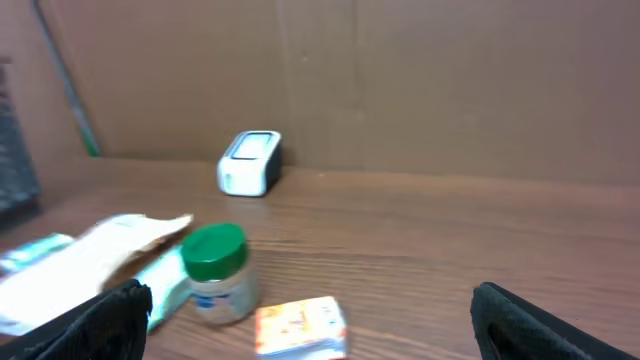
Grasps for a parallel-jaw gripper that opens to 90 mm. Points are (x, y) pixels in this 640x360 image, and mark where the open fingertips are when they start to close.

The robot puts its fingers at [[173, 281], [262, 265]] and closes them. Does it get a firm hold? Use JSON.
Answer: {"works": true}

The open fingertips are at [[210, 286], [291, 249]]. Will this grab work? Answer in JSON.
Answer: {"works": false, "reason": "finger_hits_object"}

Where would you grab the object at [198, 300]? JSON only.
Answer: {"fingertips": [[175, 280], [259, 251]]}

